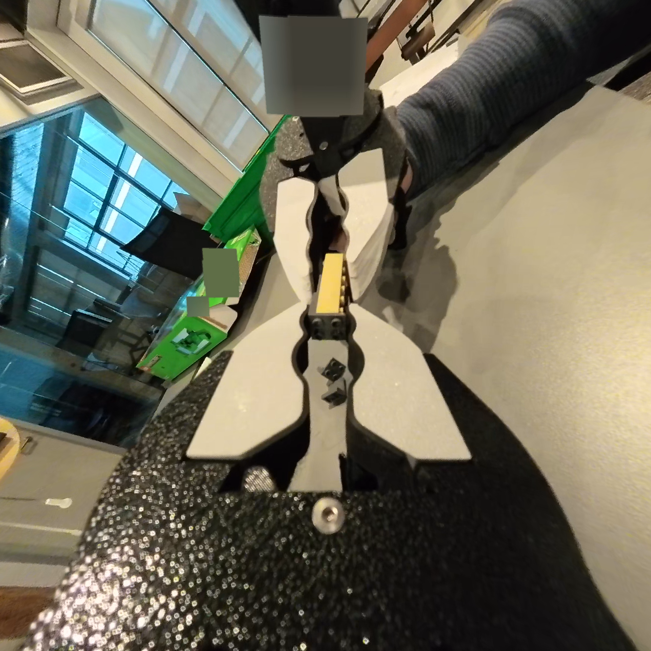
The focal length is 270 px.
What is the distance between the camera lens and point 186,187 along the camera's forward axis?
12.690ft

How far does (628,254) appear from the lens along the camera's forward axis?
12.1 centimetres

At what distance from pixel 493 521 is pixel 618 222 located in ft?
0.521

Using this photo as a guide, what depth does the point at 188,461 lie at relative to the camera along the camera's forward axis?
62 millimetres

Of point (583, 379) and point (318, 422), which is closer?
point (583, 379)

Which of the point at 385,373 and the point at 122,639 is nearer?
the point at 122,639

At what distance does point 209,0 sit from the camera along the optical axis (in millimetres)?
2846

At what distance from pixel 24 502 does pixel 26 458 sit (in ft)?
1.253

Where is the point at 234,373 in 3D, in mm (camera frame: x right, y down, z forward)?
(-29, 15, 86)

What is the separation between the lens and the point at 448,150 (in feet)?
0.726

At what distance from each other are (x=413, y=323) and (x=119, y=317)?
4.498 meters

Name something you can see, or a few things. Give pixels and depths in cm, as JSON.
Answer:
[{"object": "black brick", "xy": [327, 327], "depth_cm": 12.1}, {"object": "grey table", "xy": [528, 317], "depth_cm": 13.8}, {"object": "long yellow brick", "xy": [331, 281], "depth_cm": 13.3}]

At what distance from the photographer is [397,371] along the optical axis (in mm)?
87

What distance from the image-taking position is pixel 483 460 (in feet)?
0.206

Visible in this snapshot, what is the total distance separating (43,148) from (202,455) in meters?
5.339

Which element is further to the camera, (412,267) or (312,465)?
(412,267)

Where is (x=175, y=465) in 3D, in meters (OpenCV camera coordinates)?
(-0.033, 0.031, 0.061)

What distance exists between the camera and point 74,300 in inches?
170.06
